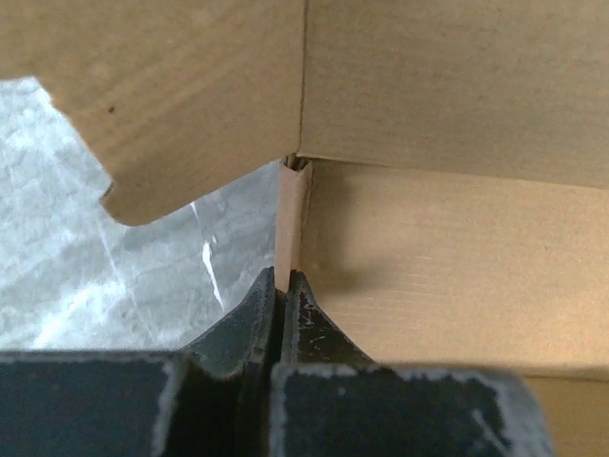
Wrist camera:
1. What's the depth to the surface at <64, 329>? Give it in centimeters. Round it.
17 cm
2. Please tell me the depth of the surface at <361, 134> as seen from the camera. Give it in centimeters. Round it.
12 cm
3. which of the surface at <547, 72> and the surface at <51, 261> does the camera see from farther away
the surface at <51, 261>
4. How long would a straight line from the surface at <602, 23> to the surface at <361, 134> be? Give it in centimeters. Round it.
7 cm
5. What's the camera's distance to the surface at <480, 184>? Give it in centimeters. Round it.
17 cm
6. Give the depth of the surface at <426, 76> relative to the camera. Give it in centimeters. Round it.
11 cm
